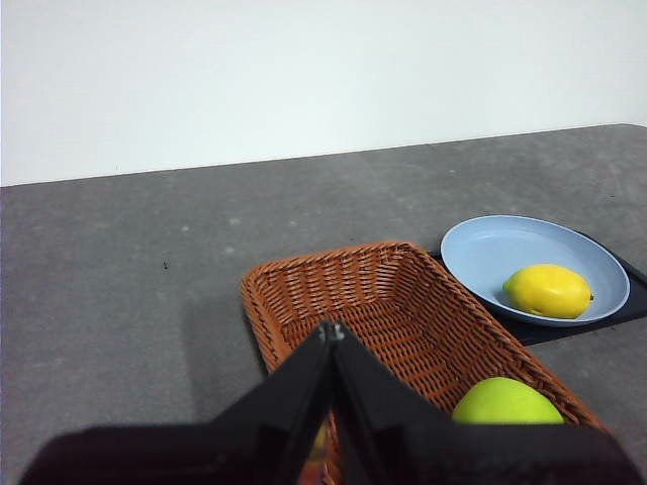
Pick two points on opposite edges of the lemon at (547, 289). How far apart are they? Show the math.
Real size ≈ 5.5 cm
Opposite edges: (543, 316), (552, 264)
Apparent size = sqrt((552 - 543)^2 + (316 - 264)^2) = 53 px
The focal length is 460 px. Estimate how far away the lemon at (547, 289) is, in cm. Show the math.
Distance = focal length * real size / apparent size = 460 * 5.5 / 53 = 47.7 cm
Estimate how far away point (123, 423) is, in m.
0.369
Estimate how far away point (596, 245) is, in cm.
56.3
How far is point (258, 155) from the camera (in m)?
0.824
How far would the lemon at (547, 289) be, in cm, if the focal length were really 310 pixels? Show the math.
Distance = focal length * real size / apparent size = 310 * 5.5 / 53 = 32.2 cm
